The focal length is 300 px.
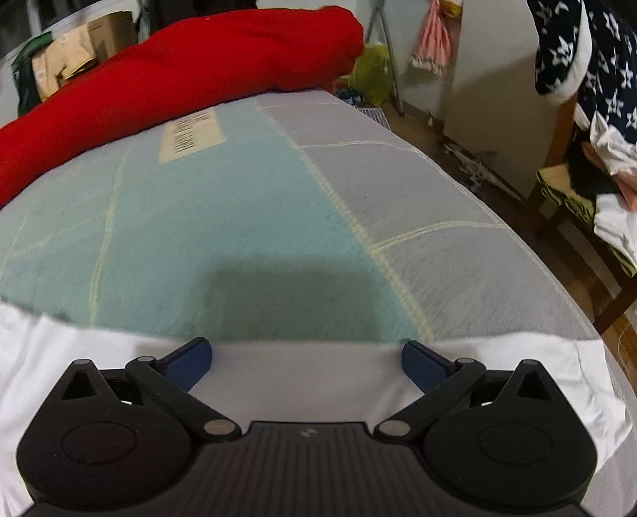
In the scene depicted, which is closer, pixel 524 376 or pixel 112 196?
pixel 524 376

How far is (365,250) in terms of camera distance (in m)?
0.185

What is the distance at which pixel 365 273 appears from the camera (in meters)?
0.173

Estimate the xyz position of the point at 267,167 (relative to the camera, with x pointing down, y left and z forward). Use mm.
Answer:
(-95, 36, 251)

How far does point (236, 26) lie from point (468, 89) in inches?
45.83

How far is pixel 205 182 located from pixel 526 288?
0.276 meters

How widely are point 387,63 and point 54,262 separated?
1884 millimetres

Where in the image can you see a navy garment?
[605, 68]

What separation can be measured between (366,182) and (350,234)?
6.7 centimetres

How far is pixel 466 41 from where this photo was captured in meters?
0.880

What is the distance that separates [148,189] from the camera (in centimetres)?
24.4

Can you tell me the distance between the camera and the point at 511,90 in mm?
803

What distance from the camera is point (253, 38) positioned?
33.3cm

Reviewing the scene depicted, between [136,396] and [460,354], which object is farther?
[460,354]

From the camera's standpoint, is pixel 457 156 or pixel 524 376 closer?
pixel 524 376

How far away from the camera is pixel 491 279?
0.570 feet

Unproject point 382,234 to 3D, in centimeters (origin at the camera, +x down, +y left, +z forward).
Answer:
(-2.7, -4.9, 19.4)

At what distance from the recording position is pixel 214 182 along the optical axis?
24.2 cm
